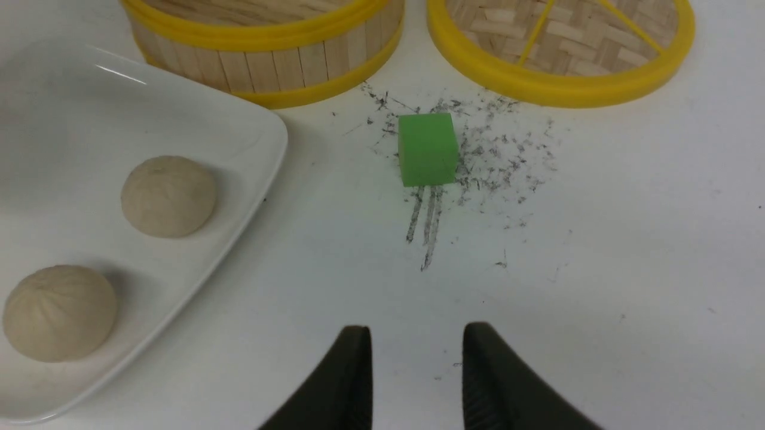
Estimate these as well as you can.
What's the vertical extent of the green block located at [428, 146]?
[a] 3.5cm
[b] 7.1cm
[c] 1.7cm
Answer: [a]
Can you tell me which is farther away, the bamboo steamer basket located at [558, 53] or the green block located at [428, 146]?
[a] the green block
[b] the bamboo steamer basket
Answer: [b]
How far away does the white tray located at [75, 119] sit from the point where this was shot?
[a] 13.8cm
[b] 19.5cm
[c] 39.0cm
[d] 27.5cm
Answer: [c]
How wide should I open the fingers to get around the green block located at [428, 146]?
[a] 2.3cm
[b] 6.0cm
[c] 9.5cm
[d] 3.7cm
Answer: [d]
